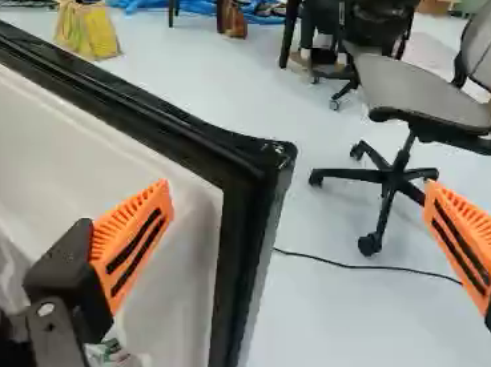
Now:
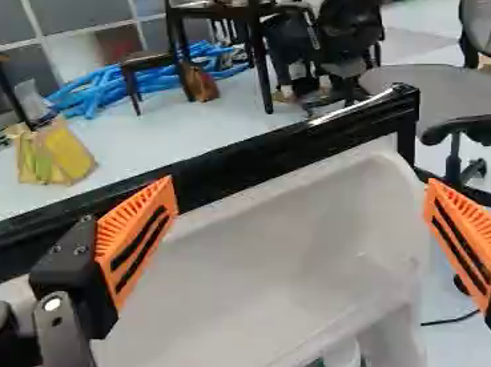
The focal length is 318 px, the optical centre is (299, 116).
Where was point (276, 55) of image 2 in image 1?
[307, 17]
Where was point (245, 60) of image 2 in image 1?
[283, 15]
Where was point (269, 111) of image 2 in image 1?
[282, 66]
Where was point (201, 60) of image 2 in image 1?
[243, 0]
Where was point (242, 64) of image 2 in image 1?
[279, 18]
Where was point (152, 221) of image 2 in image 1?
on the gripper
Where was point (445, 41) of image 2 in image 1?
hidden
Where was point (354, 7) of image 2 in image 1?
out of view
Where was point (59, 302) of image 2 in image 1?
on the gripper
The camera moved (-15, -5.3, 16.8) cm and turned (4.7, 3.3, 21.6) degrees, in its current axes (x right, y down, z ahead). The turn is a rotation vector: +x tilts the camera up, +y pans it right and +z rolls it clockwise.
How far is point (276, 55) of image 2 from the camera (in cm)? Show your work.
Match in image 1: (307, 17)
Lens distortion: small
With the camera's turn undone = (307, 17) rotated by (-4.7, -3.3, -21.6) degrees = (258, 51)
Parallax in x = 258 - 276 = -18 px
Pixels from centre = 258 - 299 = -41 px
Depth = (focal length × move right - pixels from centre × move ahead) / parallax = (318 × (-15) - (-41) × 16.8) / (-18) = (-4770 - (-688.8)) / (-18) = -4081.2 / (-18) = 226.7 cm
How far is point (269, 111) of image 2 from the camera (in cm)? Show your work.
Match in image 1: (282, 66)
Lens distortion: small
With the camera's turn undone = (282, 66) rotated by (-4.7, -3.3, -21.6) degrees = (252, 105)
Parallax in x = 252 - 269 = -17 px
Pixels from centre = 252 - 299 = -47 px
Depth = (focal length × move right - pixels from centre × move ahead) / parallax = (318 × (-15) - (-47) × 16.8) / (-17) = (-4770 - (-789.6)) / (-17) = -3980.4 / (-17) = 234.1 cm
